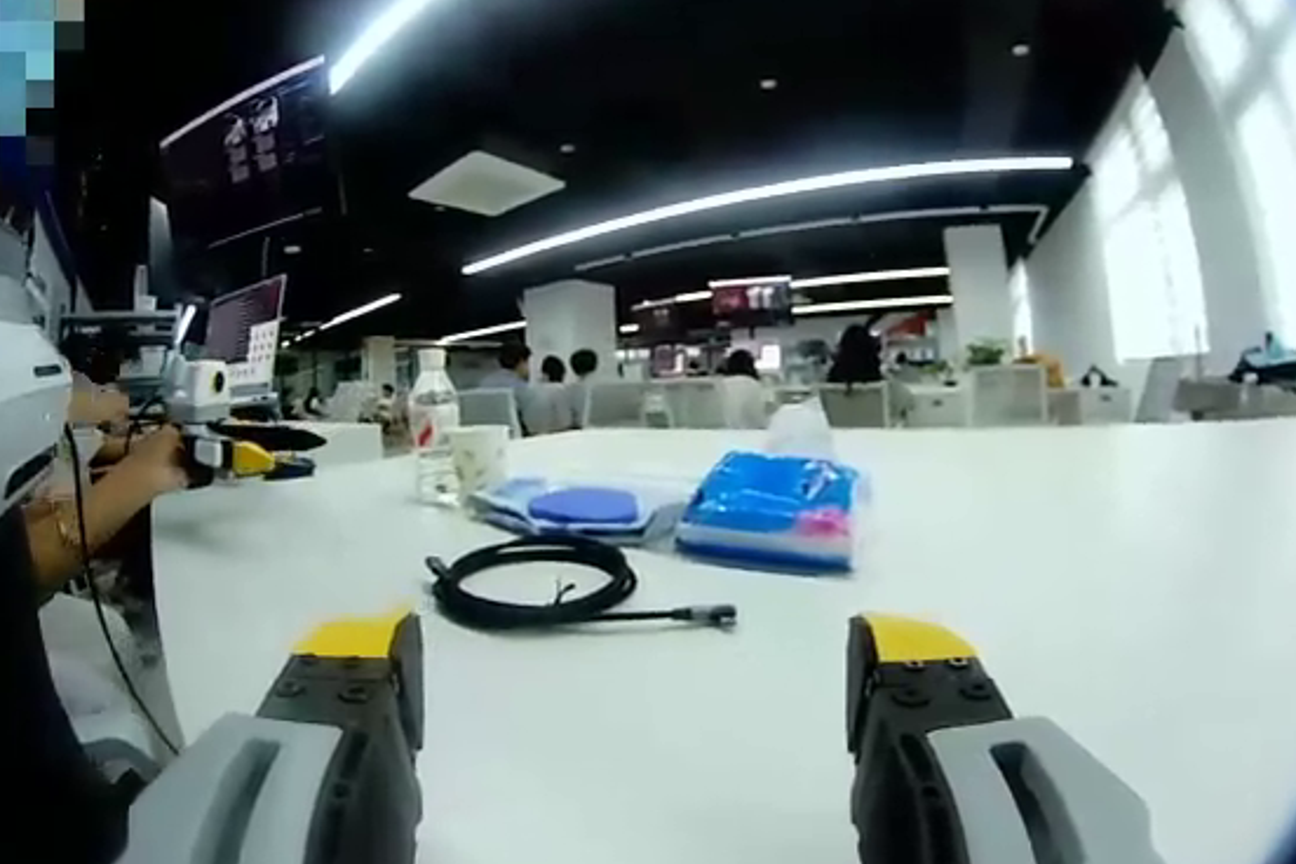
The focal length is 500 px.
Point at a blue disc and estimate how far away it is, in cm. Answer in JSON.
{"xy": [583, 503], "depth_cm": 47.0}
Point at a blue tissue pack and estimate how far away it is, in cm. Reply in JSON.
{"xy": [775, 510], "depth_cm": 34.1}
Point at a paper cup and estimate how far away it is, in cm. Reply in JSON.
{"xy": [477, 444], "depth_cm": 55.4}
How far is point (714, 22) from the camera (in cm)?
206.6
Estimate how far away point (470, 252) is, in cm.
498.4
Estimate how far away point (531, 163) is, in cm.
333.4
